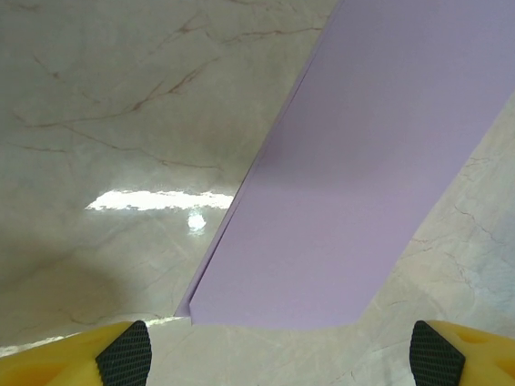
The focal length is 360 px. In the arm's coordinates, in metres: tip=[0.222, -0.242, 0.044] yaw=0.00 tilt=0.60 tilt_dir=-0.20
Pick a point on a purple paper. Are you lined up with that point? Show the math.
Purple paper: pixel (411, 75)
Spot straight below the gripper: (227, 275)
Gap right in the picture: about 0.068 m
Gap up in the picture: about 0.053 m
Picture right, in the arm's axes = (cos(yaw), sin(yaw)) = (cos(0.00), sin(0.00)) = (1.000, 0.000)
Picture up, in the arm's axes = (-sin(yaw), cos(yaw)) = (0.000, 1.000)
Move = gap right * picture right + gap up * picture up = 0.068 * (1.000, 0.000) + 0.053 * (0.000, 1.000) = (0.068, 0.053) m
New position = tip + move = (0.222, -0.242) + (0.068, 0.053) = (0.290, -0.189) m
Length of the move = sqrt(0.068^2 + 0.053^2) = 0.086 m
Lined up (within 0.02 m)? 0.086 >= 0.02, so no
